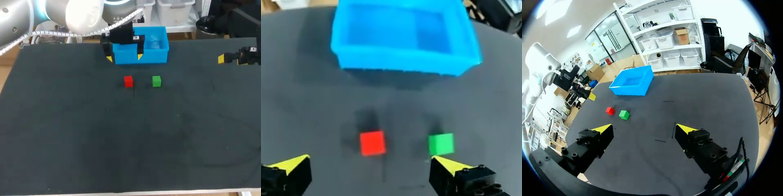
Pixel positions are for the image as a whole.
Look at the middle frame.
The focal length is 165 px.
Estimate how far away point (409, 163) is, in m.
0.24
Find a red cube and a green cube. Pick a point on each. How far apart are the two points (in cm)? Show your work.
Red cube: at (371, 143), depth ≈ 21.7 cm
Green cube: at (441, 143), depth ≈ 22.2 cm
Offset across the image ≈ 10.3 cm
Depth offset = 22.2 - 21.7 = 0.5 cm
Distance = √(offset across the image² + depth offset²) = √(10.3² + 0.5²) = 10.3 cm
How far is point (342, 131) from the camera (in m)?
0.25
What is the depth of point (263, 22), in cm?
29.2
